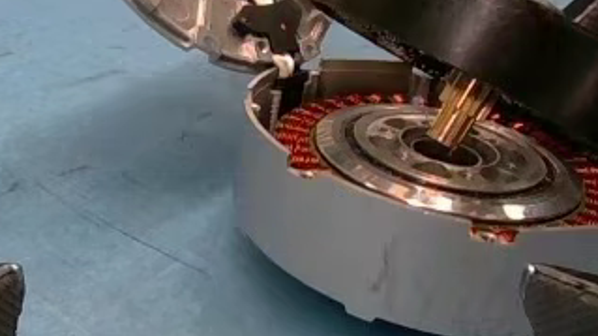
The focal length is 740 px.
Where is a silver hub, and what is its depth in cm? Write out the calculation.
Location: (497, 179)
Opposite edges: (316, 131), (582, 196)
Size in the image = sqrt((582 - 316)^2 + (196 - 131)^2) = 274 px
True size: about 5.7 cm
Depth = focal length * true size / size in the image = 740 * 5.7 / 274 = 15.4 cm
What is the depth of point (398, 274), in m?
0.135
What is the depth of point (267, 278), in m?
0.172
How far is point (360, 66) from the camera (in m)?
0.194
